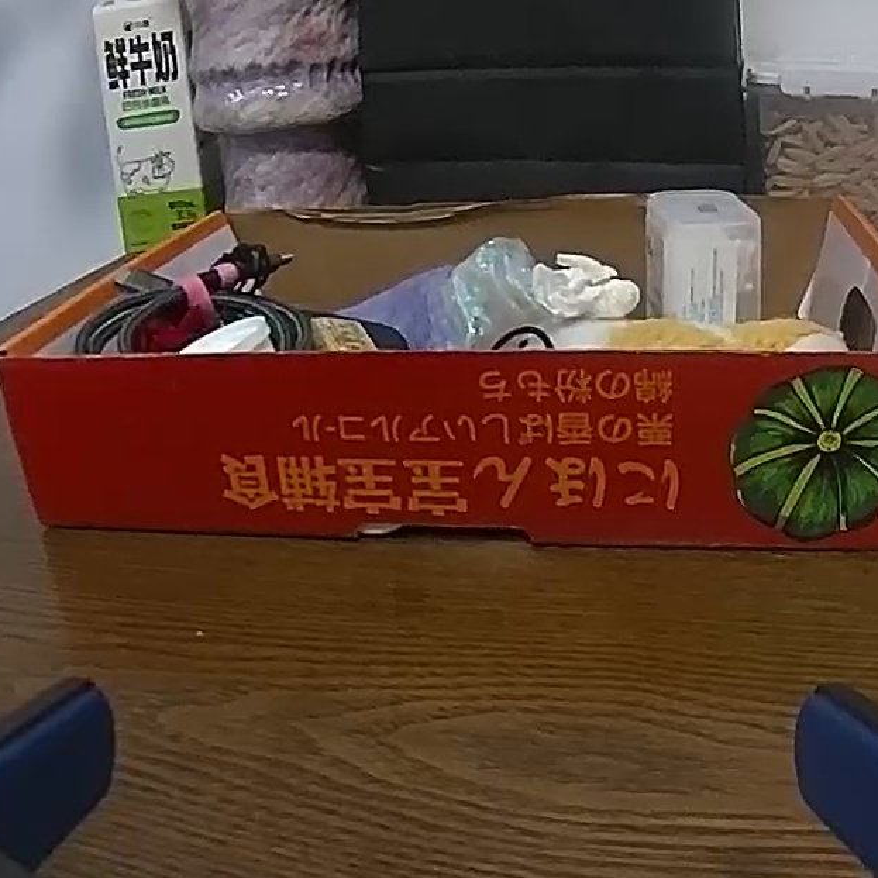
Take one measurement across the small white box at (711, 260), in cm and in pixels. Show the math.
Actual size ~ 4.8 cm
Edge pixels: (646, 260), (761, 260)
Apparent size = 761 - 646 = 115 px
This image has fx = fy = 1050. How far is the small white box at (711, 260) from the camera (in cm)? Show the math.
Distance from the camera = focal length * actual size / apparent size = 1050 * 4.8 / 115 = 43.8 cm
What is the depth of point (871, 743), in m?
0.110
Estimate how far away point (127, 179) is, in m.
0.778
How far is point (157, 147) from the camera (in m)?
0.766
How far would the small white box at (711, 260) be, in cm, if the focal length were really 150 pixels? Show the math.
Distance from the camera = focal length * actual size / apparent size = 150 * 4.8 / 115 = 6.3 cm
